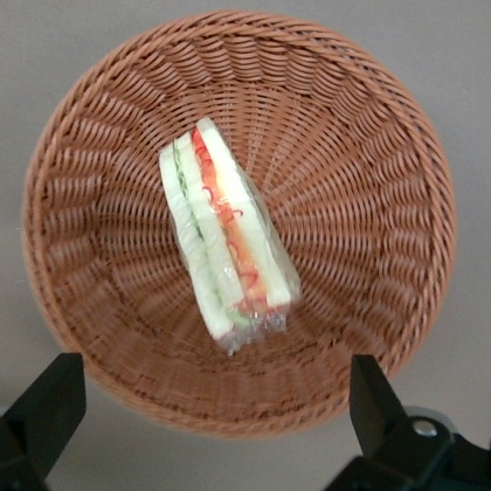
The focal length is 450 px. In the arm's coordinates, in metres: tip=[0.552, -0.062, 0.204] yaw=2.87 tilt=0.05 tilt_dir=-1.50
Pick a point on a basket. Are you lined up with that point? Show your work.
Basket: pixel (338, 149)
Where the gripper would land: (232, 300)
Error right in the image ≈ 0.072 m
Error up in the image ≈ 0.079 m
Image right, in the arm's axes = (cos(yaw), sin(yaw)) = (cos(2.87), sin(2.87)) = (-0.963, 0.268)
Image up, in the arm's axes = (-sin(yaw), cos(yaw)) = (-0.268, -0.963)
Move = error right · image right + error up · image up = 0.072 · (-0.963, 0.268) + 0.079 · (-0.268, -0.963) = (-0.091, -0.057) m
New position = tip + move = (0.552, -0.062) + (-0.091, -0.057) = (0.461, -0.119) m
Distance to move = √((-0.091)² + (-0.057)²) = 0.107 m
Lined up (within 0.02 m)? 0.107 ≥ 0.02, so no
